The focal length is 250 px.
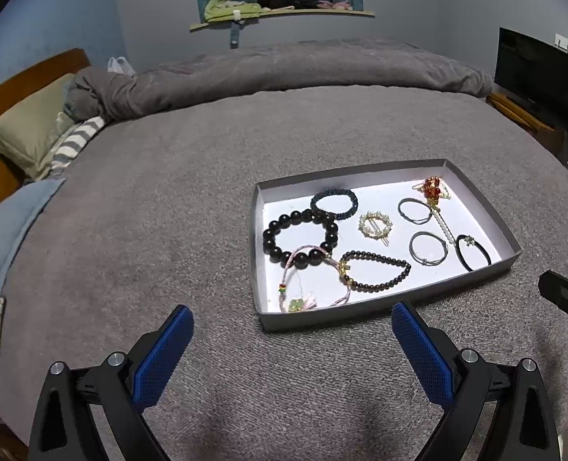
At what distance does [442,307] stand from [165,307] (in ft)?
0.92

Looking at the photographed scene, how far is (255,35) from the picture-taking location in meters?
1.61

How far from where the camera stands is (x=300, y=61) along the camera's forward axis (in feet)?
2.19

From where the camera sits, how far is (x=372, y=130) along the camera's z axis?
0.45m

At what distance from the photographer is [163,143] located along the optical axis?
0.54 meters

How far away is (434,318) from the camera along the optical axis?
0.604 feet

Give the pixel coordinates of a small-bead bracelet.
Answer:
(375, 269)

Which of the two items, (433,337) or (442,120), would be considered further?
(442,120)

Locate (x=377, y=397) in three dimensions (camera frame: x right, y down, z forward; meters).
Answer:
(0.072, 0.131, 0.151)

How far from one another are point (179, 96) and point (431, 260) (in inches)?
33.19

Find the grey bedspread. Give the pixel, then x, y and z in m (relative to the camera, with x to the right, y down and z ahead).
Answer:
(153, 212), at (-0.207, -0.029, 0.352)

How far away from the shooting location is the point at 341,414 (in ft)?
0.48

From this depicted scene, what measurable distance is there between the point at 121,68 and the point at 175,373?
2.16 m

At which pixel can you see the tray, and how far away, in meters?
(379, 301), 0.182 meters

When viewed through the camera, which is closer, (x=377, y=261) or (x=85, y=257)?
(x=377, y=261)

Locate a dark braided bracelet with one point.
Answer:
(334,204)

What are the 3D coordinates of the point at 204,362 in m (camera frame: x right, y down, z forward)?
(-0.072, 0.115, 0.188)

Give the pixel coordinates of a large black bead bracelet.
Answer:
(299, 239)

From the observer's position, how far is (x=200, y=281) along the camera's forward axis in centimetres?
25.7

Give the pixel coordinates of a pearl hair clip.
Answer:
(375, 226)

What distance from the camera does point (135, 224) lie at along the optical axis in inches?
13.37

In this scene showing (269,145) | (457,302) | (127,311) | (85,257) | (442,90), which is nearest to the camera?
(457,302)

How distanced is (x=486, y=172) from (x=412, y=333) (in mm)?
422
